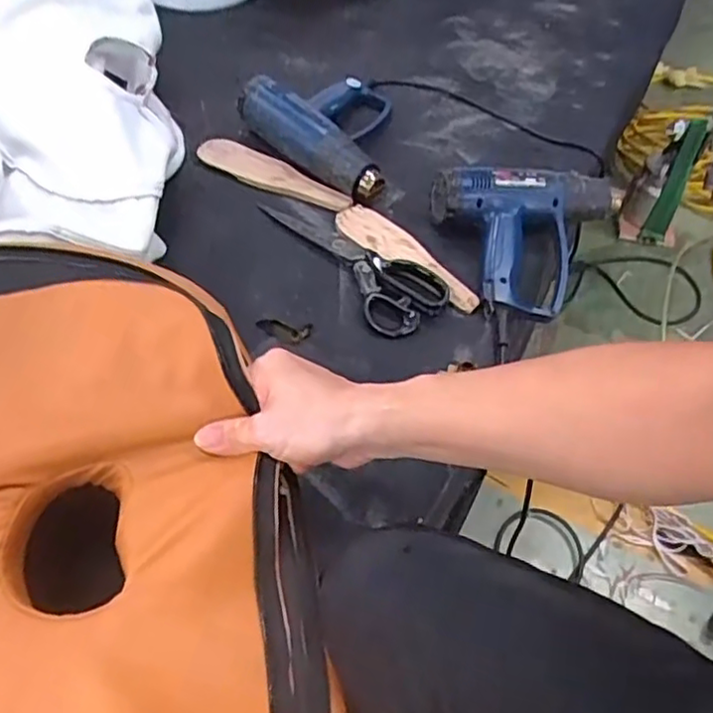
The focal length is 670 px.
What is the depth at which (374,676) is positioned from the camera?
1.303 feet

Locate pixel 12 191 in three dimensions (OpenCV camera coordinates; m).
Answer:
(-0.374, -0.180, 0.732)

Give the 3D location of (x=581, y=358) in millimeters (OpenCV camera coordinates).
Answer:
(134, 1, 402)

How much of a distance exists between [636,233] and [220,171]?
33.05 inches

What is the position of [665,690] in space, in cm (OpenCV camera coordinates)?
(16.4, 17.7, 35.6)

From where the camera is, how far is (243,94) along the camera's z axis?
951 mm

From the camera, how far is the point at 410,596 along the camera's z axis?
0.398 metres

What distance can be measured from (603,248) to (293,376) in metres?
0.982

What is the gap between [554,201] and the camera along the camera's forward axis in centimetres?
81.5

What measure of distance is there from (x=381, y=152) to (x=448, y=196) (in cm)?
21.6

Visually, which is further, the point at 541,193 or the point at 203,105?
the point at 203,105

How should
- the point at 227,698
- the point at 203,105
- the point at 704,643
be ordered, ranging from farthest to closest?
the point at 203,105 > the point at 704,643 > the point at 227,698

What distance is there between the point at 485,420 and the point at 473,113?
0.732 m

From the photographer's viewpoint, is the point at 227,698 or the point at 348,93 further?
the point at 348,93

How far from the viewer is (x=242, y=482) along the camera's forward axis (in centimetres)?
46.4

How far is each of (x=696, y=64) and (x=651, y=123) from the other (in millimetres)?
220

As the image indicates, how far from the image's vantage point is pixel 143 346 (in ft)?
1.634

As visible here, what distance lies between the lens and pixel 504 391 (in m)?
0.416

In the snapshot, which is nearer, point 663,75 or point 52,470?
point 52,470

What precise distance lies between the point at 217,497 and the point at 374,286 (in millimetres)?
367

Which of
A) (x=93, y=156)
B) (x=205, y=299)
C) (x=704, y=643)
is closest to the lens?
(x=205, y=299)

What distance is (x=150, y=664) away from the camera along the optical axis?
38.5 cm

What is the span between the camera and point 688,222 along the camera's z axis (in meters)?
1.314
